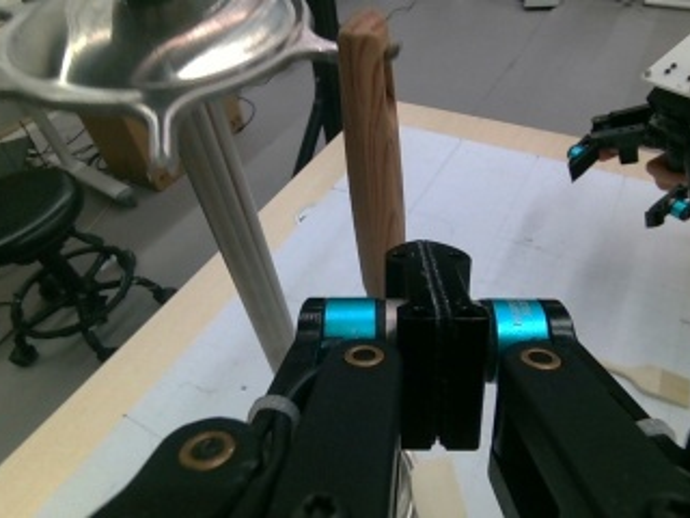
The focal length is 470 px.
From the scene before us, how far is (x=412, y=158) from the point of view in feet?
2.403

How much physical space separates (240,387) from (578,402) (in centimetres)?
47.2

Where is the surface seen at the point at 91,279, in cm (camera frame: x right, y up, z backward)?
(-71.4, -5.8, -137.5)

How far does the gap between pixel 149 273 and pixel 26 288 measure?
32.2 cm

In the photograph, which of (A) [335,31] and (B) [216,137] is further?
(A) [335,31]

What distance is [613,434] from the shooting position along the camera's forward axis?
2.12 inches

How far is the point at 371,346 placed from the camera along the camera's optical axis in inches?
2.91

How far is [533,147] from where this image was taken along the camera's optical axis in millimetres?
728

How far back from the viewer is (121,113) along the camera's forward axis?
4.36 inches

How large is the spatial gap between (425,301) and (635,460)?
0.045 m

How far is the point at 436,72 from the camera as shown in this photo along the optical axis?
86.86 inches

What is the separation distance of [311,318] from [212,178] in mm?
94

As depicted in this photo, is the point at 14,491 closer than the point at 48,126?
Yes

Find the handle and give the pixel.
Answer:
(374, 162)

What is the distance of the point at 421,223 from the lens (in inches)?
24.84

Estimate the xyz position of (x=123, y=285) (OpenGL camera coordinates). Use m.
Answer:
(-0.603, -0.074, -1.329)

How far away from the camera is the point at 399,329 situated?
85 mm
